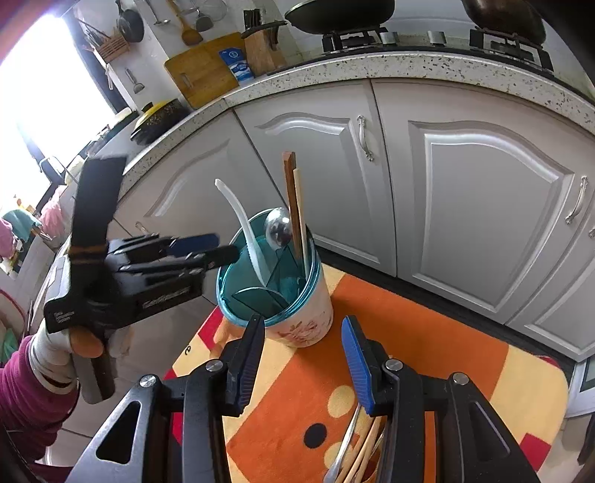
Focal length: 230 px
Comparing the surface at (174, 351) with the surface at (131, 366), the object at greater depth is the surface at (174, 351).
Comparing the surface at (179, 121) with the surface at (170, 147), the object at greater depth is the surface at (179, 121).
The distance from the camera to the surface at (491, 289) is 47 centimetres.
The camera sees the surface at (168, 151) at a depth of 48 centimetres.
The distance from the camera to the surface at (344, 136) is 44 centimetres.
